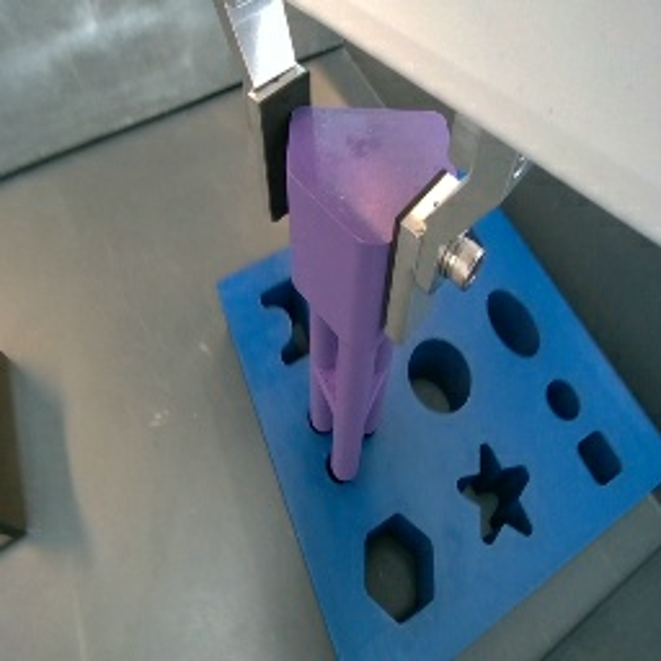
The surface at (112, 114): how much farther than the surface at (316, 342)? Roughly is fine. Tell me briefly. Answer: 24 cm more distance.
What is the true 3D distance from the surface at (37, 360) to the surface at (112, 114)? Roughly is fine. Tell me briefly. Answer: About 21 cm.
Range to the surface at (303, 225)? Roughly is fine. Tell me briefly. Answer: Around 14 cm.
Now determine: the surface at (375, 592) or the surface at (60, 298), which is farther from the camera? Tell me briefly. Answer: Looks like the surface at (60, 298).
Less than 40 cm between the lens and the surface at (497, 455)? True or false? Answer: true
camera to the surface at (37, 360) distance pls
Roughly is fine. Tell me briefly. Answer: Maybe 33 cm.
